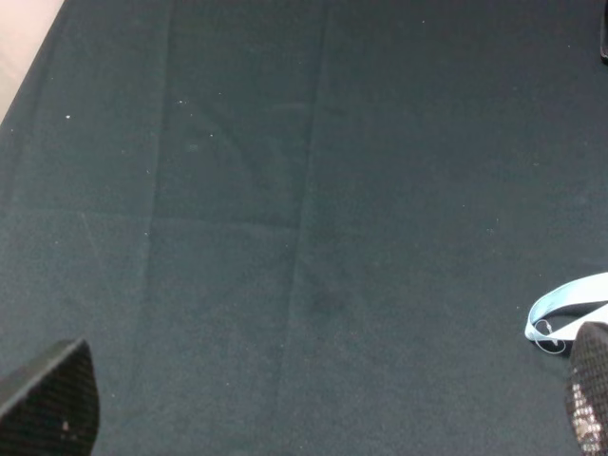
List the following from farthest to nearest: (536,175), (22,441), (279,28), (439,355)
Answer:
(279,28) → (536,175) → (439,355) → (22,441)

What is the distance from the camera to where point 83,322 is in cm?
35.8

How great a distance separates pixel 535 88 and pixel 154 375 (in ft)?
1.21

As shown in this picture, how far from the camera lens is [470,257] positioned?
39.2 cm

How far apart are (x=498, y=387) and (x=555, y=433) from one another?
0.04 metres

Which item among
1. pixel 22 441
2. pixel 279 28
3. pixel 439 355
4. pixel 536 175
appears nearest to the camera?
pixel 22 441

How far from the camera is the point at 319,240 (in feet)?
1.29

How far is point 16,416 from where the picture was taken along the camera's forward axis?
8.8 centimetres

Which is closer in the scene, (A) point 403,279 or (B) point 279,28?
(A) point 403,279

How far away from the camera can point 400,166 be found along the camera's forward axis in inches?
16.94

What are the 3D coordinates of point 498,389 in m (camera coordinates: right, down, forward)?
(0.116, 0.098, 0.347)

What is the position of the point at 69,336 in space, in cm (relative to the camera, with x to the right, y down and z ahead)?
(-14.1, 6.8, 35.3)

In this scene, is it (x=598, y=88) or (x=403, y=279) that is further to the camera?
(x=598, y=88)

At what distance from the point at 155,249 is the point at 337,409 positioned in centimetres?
15.7

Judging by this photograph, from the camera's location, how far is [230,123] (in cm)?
44.4

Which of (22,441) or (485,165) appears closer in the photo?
(22,441)

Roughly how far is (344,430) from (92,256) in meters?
0.20

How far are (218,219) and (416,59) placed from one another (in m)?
0.23

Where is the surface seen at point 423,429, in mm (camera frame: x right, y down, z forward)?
(69, 117, 333)

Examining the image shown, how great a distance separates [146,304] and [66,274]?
0.187ft

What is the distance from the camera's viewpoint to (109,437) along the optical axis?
12.76 inches

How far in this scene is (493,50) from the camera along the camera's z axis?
1.636 ft

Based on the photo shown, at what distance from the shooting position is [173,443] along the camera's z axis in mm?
324
